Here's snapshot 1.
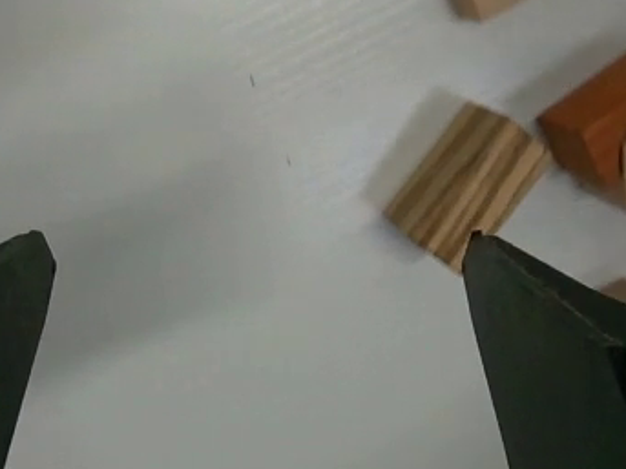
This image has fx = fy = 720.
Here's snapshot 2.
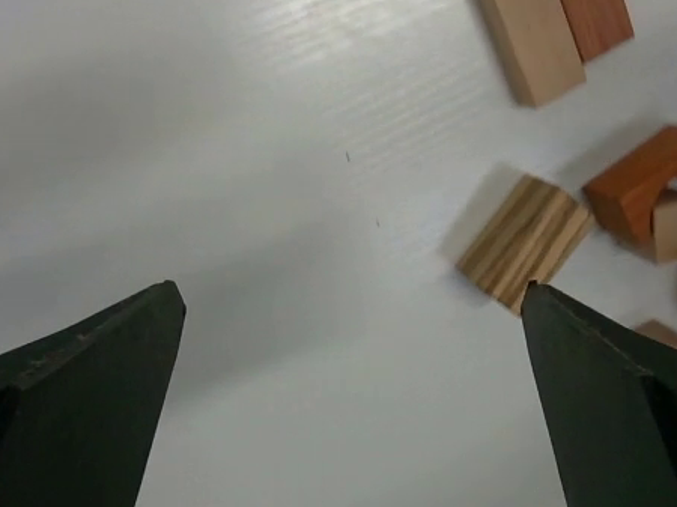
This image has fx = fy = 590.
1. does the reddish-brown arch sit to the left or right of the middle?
right
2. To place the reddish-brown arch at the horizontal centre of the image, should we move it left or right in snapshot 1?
left
